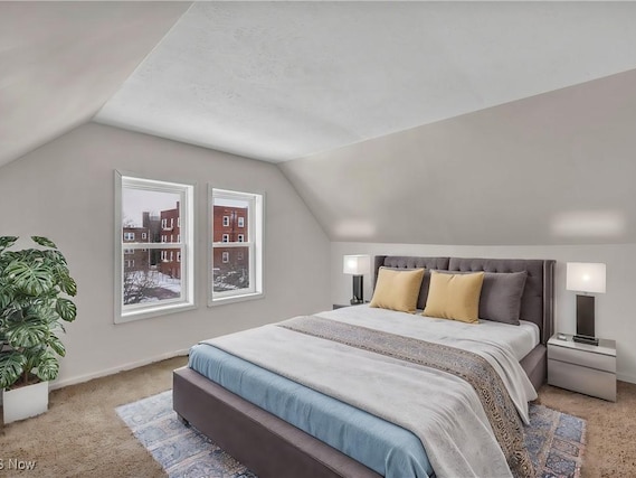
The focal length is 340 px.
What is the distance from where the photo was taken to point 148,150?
12.1 ft

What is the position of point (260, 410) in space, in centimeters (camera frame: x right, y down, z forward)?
(-33, 99, 200)

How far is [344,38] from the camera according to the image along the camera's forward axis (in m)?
1.84

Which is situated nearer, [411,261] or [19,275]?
[19,275]

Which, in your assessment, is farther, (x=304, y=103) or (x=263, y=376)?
(x=304, y=103)

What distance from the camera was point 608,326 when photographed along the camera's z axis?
3.20 metres

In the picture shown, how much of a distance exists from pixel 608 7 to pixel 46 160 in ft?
13.3

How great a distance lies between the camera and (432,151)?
3320mm

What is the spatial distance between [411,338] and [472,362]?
0.57 m

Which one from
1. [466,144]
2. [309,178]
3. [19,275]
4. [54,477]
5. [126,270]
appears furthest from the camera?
[309,178]

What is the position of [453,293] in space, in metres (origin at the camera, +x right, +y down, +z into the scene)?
(1.33, 0.54, 3.32)

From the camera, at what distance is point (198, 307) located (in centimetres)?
410

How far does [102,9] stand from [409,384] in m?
2.14

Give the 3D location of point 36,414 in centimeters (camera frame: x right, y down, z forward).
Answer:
(-212, 132, 267)

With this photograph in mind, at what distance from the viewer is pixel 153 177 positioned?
3727 mm

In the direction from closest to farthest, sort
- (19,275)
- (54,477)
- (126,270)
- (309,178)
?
(54,477), (19,275), (126,270), (309,178)

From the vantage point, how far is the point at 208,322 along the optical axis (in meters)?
4.21

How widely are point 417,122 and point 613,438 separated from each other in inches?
107

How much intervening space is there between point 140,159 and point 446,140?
3077 millimetres

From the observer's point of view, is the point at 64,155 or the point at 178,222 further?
the point at 178,222

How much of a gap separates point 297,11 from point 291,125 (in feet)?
5.31

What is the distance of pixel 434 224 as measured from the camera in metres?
4.12

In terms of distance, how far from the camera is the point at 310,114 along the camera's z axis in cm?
295
